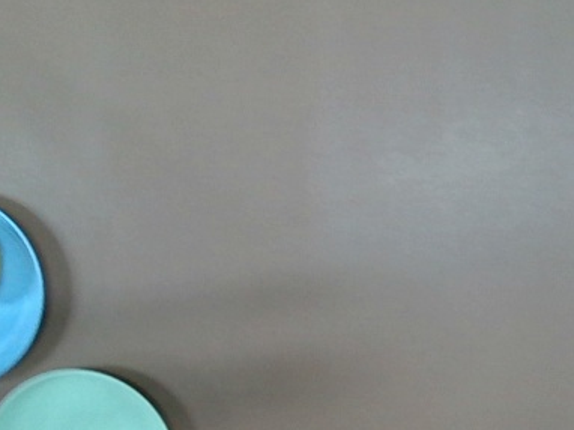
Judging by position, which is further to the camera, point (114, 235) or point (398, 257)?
point (114, 235)

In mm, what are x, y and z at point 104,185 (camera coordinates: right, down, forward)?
(-180, -28, 613)

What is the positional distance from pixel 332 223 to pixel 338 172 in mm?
50

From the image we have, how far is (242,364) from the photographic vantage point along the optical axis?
0.593m

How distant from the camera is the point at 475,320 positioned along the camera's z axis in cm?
55.5

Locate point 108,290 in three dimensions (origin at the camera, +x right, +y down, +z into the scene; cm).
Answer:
(-17.9, 7.8, 61.4)

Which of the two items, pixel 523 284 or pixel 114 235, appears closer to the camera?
pixel 523 284

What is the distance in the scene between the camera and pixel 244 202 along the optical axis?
59.1cm

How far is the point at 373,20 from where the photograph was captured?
568 mm

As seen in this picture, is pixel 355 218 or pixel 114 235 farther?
pixel 114 235

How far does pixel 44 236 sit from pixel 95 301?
8.3 centimetres

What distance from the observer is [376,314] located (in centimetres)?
57.1

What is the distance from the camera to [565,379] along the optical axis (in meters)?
0.541

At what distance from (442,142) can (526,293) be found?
172 mm

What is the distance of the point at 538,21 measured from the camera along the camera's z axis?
1.783ft

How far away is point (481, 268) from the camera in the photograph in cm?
55.4

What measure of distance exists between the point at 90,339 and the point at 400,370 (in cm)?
31.9

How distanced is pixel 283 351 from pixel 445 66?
0.322 metres

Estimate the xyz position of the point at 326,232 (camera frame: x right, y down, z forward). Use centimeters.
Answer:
(4.1, 1.8, 57.8)

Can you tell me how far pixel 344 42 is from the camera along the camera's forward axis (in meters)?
0.573

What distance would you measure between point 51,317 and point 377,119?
388mm
